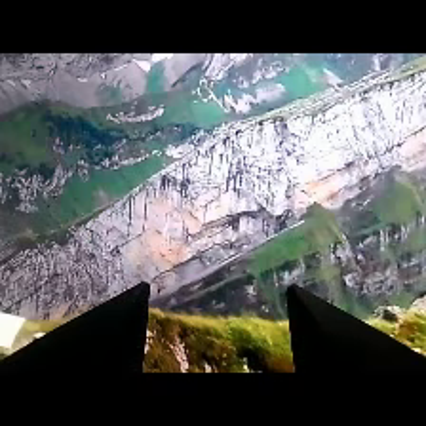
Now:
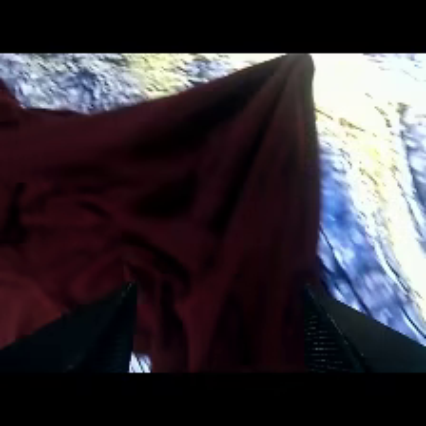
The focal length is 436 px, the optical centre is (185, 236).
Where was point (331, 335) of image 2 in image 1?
on the gripper
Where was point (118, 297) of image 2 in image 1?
on the gripper
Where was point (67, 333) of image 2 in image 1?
on the gripper
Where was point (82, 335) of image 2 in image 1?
on the gripper
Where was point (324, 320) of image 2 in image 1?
on the gripper
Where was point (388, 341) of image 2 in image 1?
on the gripper
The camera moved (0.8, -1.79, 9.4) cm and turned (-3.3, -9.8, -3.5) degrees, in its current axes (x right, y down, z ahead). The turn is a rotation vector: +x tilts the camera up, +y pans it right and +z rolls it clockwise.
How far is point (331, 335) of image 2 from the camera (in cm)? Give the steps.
Match in image 1: it moves with the camera, so can't triangulate
Depth ≈ 14.8 cm
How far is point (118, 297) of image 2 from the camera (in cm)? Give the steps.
Match in image 1: it moves with the camera, so can't triangulate
Depth ≈ 15.8 cm
